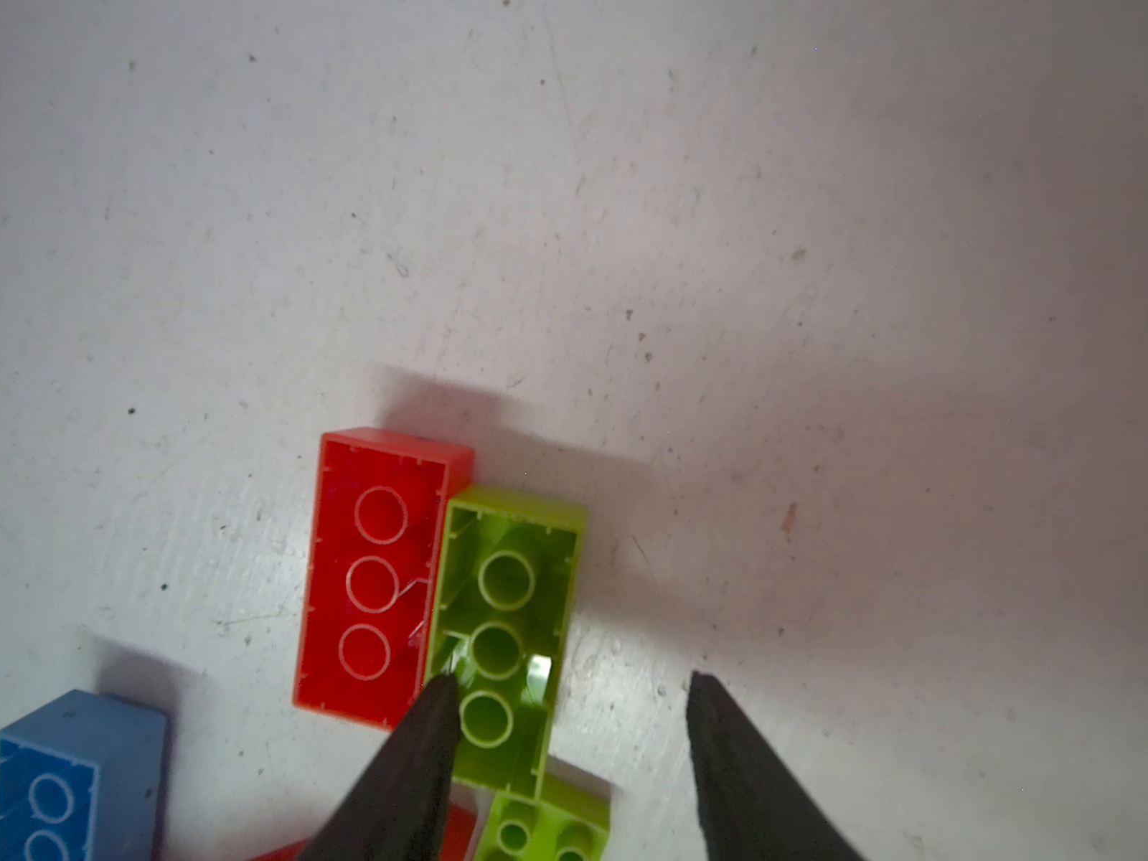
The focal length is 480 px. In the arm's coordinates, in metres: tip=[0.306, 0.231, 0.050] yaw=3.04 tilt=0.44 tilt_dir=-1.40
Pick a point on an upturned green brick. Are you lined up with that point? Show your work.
Upturned green brick: at (507, 633)
Going straight down, the gripper lands at: (570, 653)
Error right in the picture ≈ -0.016 m
Error up in the picture ≈ 0.002 m
Picture right, in the arm's axes = (cos(yaw), sin(yaw)) = (cos(3.04), sin(3.04)) = (-0.995, 0.101)
Picture up, in the arm's axes = (-sin(yaw), cos(yaw)) = (-0.101, -0.995)
Move = error right × picture right + error up × picture up = -0.016 × (-0.995, 0.101) + 0.002 × (-0.101, -0.995) = (0.016, -0.004) m
Goal = tip + move = (0.306, 0.231) + (0.016, -0.004) = (0.322, 0.227) m
Length of the move = √(0.016² + (-0.004)²) = 0.016 m
Lined up (within 0.02 m)? 0.016 < 0.02, so yes
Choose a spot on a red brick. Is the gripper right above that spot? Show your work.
Red brick: at (374, 575)
Going straight down, the gripper lands at: (570, 653)
Error right in the picture ≈ -0.049 m
Error up in the picture ≈ 0.015 m
Picture right, in the arm's axes = (cos(yaw), sin(yaw)) = (cos(3.04), sin(3.04)) = (-0.995, 0.101)
Picture up, in the arm's axes = (-sin(yaw), cos(yaw)) = (-0.101, -0.995)
Move = error right × picture right + error up × picture up = -0.049 × (-0.995, 0.101) + 0.015 × (-0.101, -0.995) = (0.047, -0.020) m
Goal = tip + move = (0.306, 0.231) + (0.047, -0.020) = (0.353, 0.211) m
Length of the move = √(0.047² + (-0.020)²) = 0.051 m
Lined up (within 0.02 m)? 0.051 ≥ 0.02, so no
